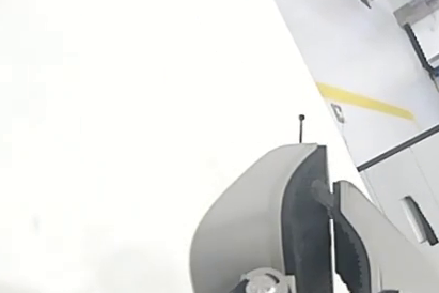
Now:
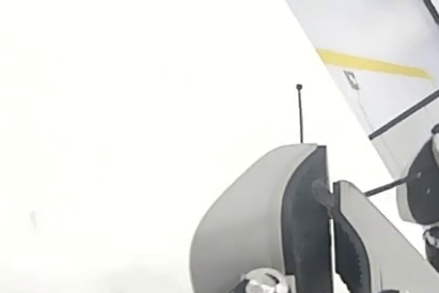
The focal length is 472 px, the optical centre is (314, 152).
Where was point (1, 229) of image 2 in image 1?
[5, 223]
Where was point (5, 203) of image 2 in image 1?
[12, 198]
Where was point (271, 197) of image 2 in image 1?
moved
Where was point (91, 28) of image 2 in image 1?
[108, 36]
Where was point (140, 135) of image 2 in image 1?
[144, 144]
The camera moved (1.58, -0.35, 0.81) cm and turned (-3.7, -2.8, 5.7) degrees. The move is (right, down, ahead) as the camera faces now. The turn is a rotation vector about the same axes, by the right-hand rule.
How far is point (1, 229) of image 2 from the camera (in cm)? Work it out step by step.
In image 1: (5, 223)
Lens distortion: small
Without the rotation = (5, 223) rotated by (3.7, 2.8, -5.7) degrees = (46, 218)
Shift in x = 46 − 1 = 45 px
Pixels from centre = 46 − 314 = -268 px
Depth = (focal length × move right − pixels from centre × move ahead) ÷ shift = (472 × 1.58 − (-268) × 0.81) ÷ 45 = (745.76 − (-217.08)) ÷ 45 = 962.84 ÷ 45 = 21.4 cm
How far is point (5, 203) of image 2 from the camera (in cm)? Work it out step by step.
In image 1: (12, 198)
Lens distortion: small
Without the rotation = (12, 198) rotated by (3.7, 2.8, -5.7) degrees = (49, 194)
Shift in x = 49 − 5 = 44 px
Pixels from centre = 49 − 314 = -265 px
Depth = (focal length × move right − pixels from centre × move ahead) ÷ shift = (472 × 1.58 − (-265) × 0.81) ÷ 44 = (745.76 − (-214.65)) ÷ 44 = 960.41 ÷ 44 = 21.8 cm
